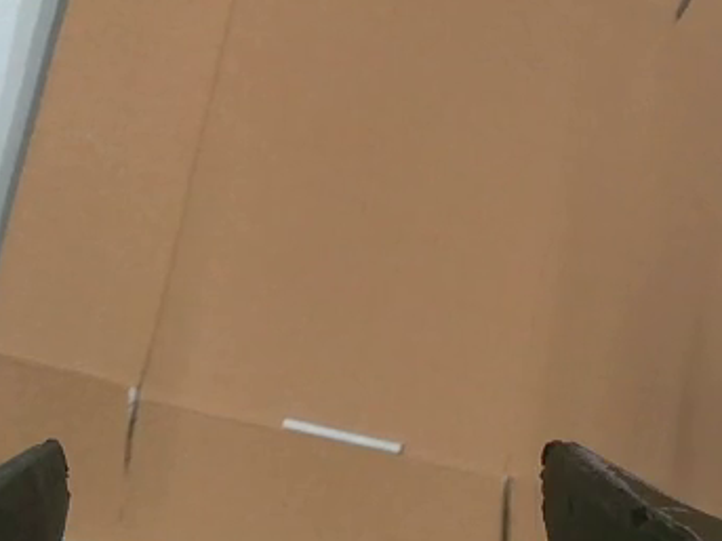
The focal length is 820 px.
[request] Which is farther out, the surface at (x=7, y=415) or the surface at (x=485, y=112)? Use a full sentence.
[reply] Of the surface at (x=7, y=415) and the surface at (x=485, y=112), the one with the larger depth is the surface at (x=485, y=112).
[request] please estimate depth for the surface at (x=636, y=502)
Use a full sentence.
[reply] Along the camera's viewing axis, the surface at (x=636, y=502) is 11.3 cm out.
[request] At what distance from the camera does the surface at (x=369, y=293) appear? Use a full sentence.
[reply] The image puts the surface at (x=369, y=293) at a depth of 34.7 cm.
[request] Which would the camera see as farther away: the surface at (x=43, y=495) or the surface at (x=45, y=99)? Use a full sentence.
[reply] Between the surface at (x=45, y=99) and the surface at (x=43, y=495), the one that lies farther from the camera is the surface at (x=45, y=99).
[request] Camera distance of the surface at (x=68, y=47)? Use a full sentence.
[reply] The scene depth at the surface at (x=68, y=47) is 28.5 cm.
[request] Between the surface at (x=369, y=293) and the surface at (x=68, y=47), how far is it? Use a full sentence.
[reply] Going straight from the surface at (x=68, y=47) to the surface at (x=369, y=293) covers 14.8 cm.
